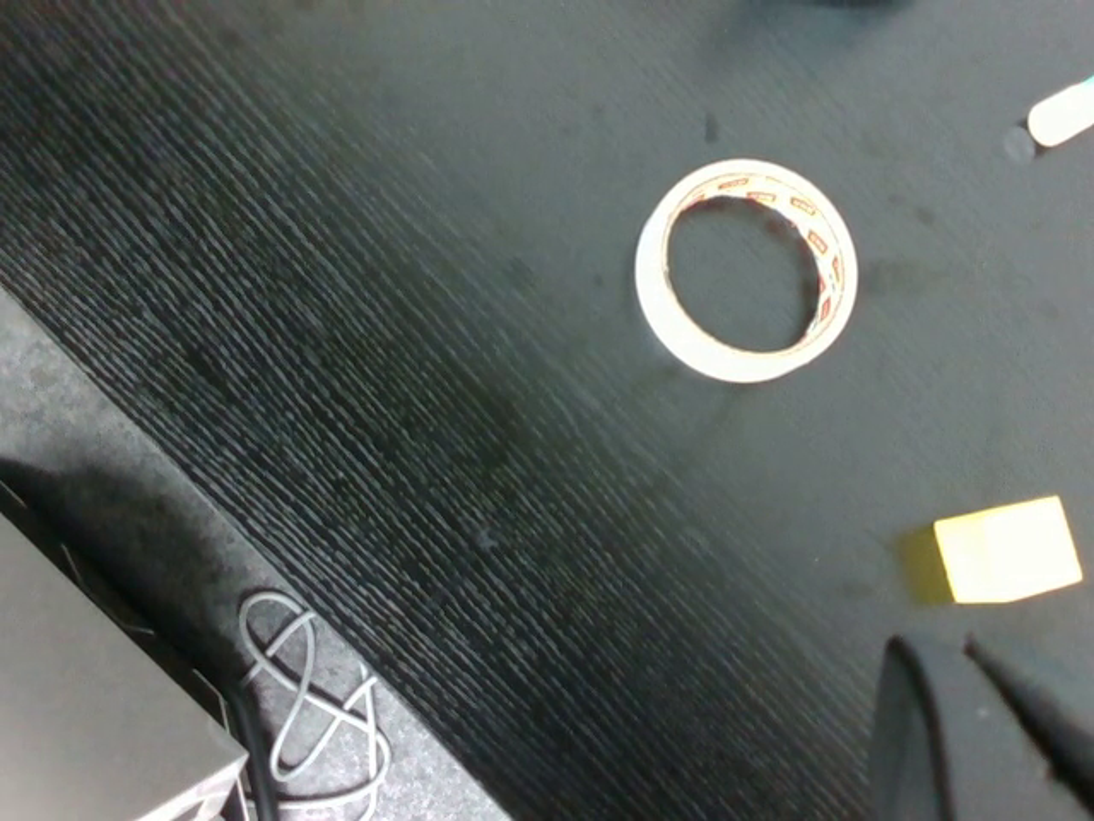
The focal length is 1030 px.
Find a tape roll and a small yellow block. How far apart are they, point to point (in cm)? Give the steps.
Tape roll: pixel (747, 271), depth ~ 47.2 cm
Small yellow block: pixel (1011, 553), depth ~ 43.5 cm
Offset in the image plane ~ 16.0 cm
Depth offset = 47.2 - 43.5 = 3.7 cm
Straight-line distance = sqrt(offset in the image plane**2 + depth offset**2) = sqrt(16.0**2 + 3.7**2) = 16.4 cm
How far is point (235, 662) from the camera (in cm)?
112.6
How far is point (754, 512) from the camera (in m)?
0.452
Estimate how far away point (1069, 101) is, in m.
0.510
